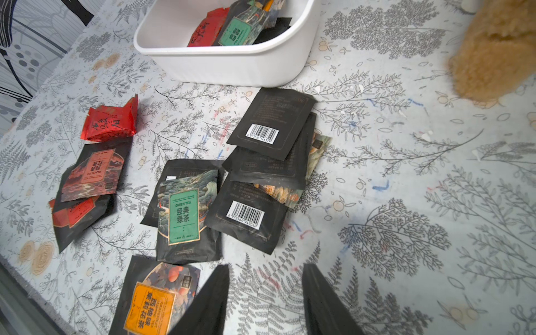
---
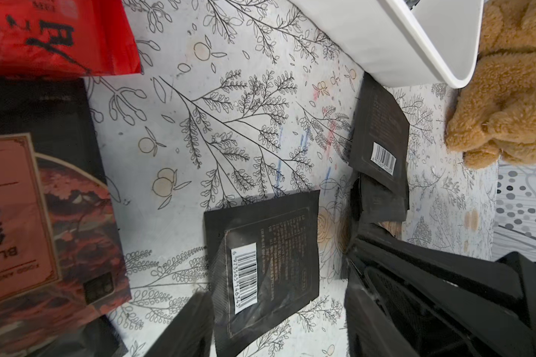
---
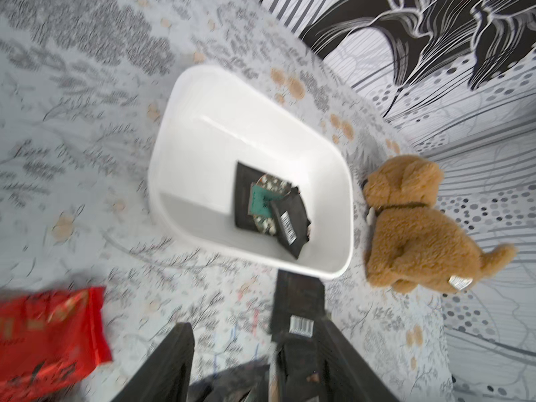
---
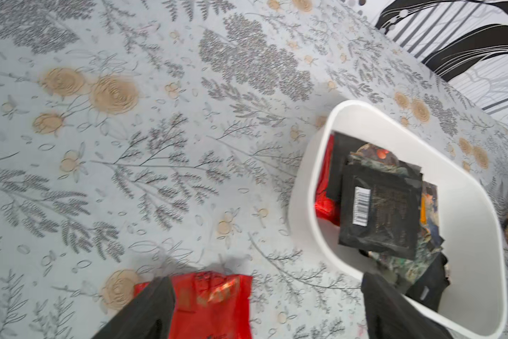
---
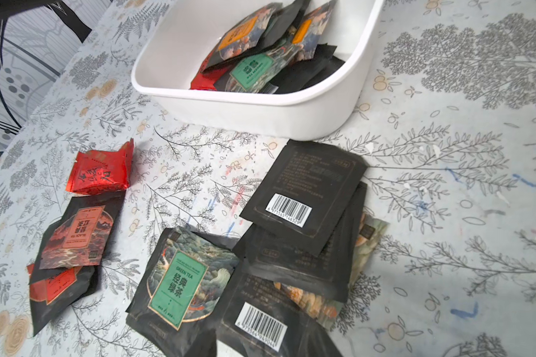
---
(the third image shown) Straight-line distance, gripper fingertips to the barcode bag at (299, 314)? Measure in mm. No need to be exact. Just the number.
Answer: 211
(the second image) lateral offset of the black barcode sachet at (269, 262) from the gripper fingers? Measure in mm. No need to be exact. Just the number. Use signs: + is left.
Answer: 3
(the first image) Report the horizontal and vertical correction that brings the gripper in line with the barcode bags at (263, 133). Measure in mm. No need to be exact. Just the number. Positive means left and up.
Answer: [4, 28]
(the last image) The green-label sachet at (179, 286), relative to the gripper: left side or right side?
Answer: left
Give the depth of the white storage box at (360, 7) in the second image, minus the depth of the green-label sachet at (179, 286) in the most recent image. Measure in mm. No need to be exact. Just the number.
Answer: -59
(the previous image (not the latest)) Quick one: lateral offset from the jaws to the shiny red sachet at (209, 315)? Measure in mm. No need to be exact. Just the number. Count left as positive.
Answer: 40
